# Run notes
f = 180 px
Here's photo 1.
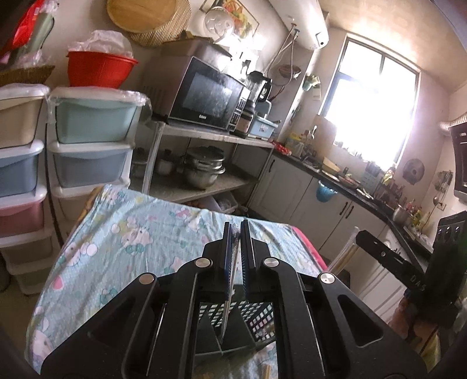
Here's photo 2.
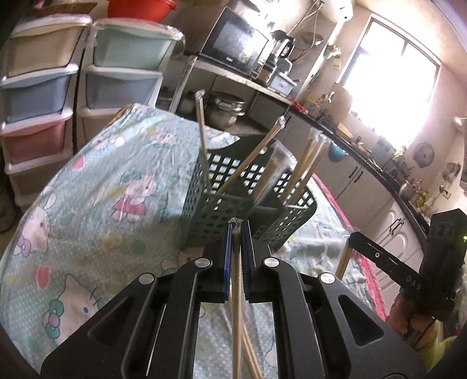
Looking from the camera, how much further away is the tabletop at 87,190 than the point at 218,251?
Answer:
12.8 centimeters
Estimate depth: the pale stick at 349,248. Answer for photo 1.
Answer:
16.2 centimeters
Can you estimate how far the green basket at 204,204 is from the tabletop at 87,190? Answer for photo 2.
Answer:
20.0 centimeters
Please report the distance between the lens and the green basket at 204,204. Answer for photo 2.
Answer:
18.7 centimeters
